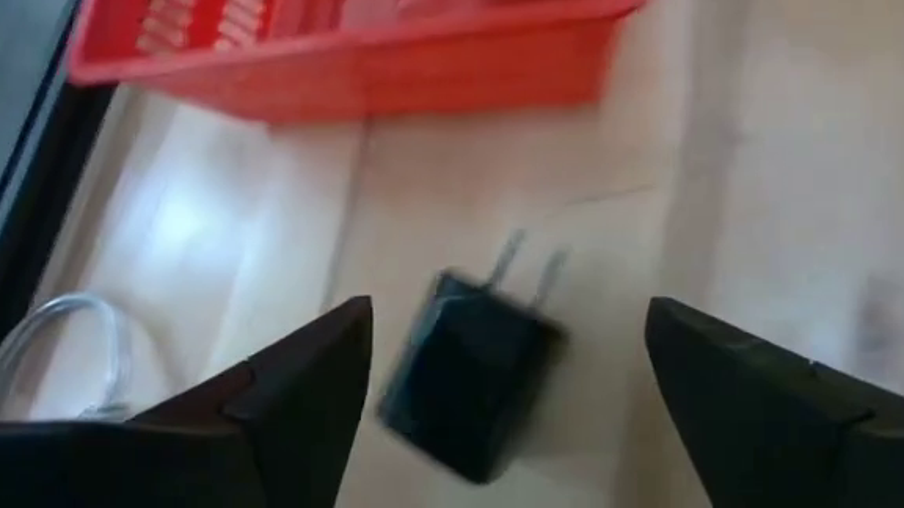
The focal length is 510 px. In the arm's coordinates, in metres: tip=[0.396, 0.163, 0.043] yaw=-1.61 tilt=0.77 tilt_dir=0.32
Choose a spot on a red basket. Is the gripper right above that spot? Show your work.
Red basket: pixel (383, 30)
Going straight down, the gripper lands at: (520, 325)
Offset right in the image ≈ -0.023 m
Offset up in the image ≈ 0.064 m
Image right, in the arm's axes = (cos(yaw), sin(yaw)) = (cos(-1.61), sin(-1.61)) = (-0.039, -0.999)
Image up, in the arm's axes = (-sin(yaw), cos(yaw)) = (0.999, -0.039)
Move = offset right * image right + offset up * image up = -0.023 * (-0.039, -0.999) + 0.064 * (0.999, -0.039) = (0.065, 0.020) m
Target = tip + move = (0.396, 0.163) + (0.065, 0.020) = (0.461, 0.183) m
Length of the move = sqrt(0.065^2 + 0.020^2) = 0.068 m
Lined up (within 0.02 m)? 0.068 >= 0.02, so no
